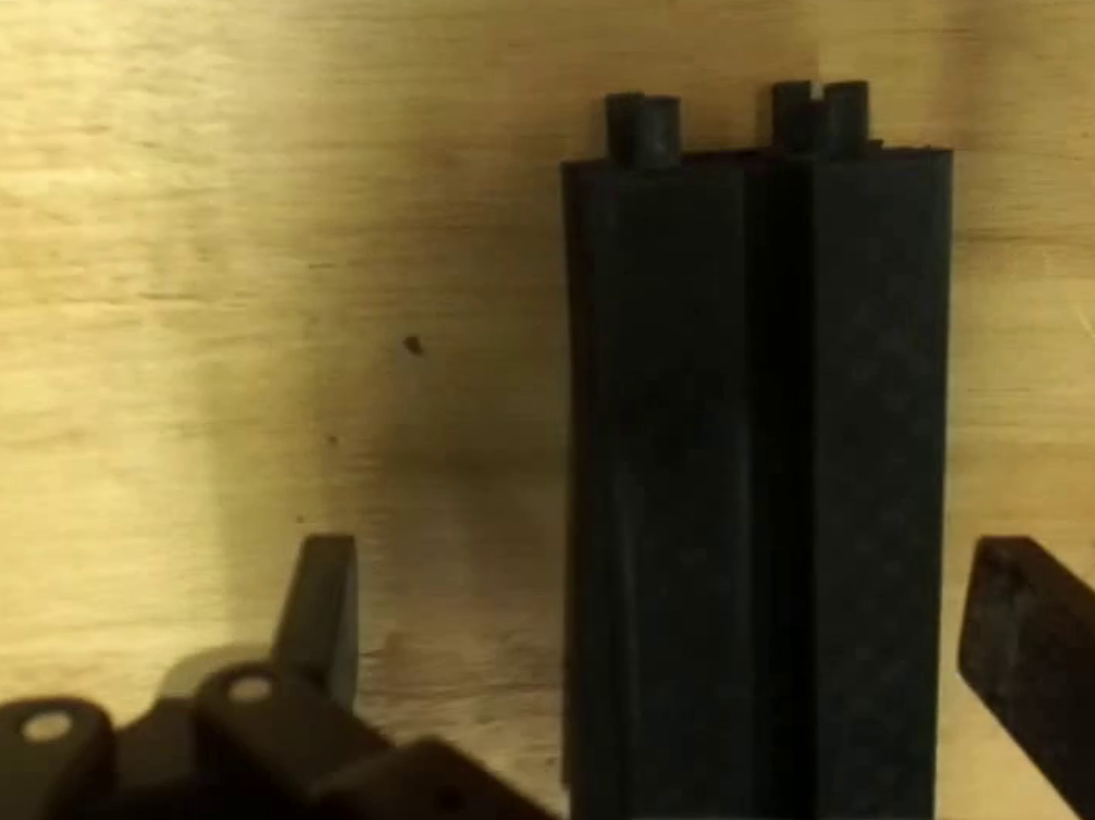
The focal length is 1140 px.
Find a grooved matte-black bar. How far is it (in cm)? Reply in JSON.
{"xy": [760, 258], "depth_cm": 21.3}
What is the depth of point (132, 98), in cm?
23.2
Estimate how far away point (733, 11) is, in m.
0.235
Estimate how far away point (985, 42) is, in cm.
24.0
